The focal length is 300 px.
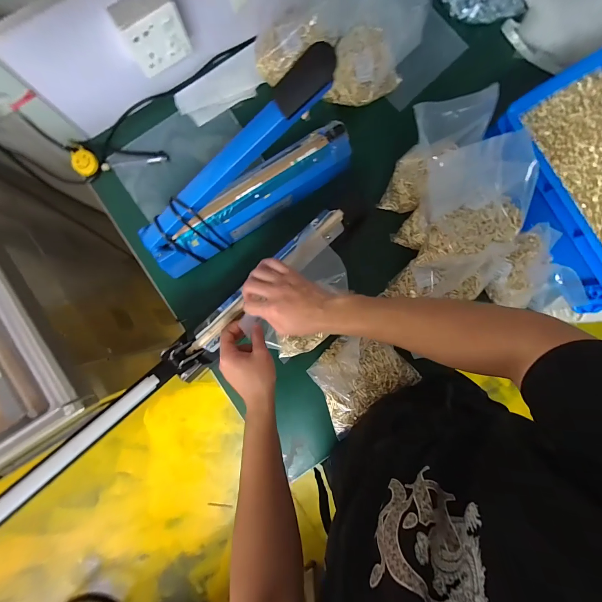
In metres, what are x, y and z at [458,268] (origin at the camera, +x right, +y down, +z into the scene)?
(0.259, -0.054, 0.499)

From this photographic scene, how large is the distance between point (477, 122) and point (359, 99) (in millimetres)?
209

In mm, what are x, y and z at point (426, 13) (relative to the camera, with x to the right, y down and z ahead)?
(251, -572, 605)

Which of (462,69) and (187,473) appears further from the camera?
(187,473)

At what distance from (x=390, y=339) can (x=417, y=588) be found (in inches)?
8.46

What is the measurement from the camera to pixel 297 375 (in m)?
0.61

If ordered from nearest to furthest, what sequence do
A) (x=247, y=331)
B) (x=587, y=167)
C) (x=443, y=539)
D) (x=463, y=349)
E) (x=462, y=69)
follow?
(x=443, y=539) < (x=463, y=349) < (x=247, y=331) < (x=587, y=167) < (x=462, y=69)

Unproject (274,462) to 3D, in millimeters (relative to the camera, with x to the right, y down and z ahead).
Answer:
(-33, 201, 379)

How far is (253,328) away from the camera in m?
0.45

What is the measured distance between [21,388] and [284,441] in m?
0.42

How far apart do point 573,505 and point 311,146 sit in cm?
53.5

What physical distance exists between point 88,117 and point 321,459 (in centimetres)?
74.8

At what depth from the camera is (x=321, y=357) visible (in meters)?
0.57

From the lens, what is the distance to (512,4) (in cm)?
59.3

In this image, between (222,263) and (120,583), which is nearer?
(222,263)

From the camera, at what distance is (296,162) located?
0.51m

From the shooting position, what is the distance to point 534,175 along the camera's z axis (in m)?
0.43

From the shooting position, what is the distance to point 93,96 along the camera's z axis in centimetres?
52.1

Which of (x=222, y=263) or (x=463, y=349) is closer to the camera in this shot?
(x=463, y=349)

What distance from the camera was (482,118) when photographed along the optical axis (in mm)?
462

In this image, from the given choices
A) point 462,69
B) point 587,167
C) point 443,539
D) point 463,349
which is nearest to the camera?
point 443,539

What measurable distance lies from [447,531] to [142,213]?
66.1cm

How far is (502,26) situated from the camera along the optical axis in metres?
0.60
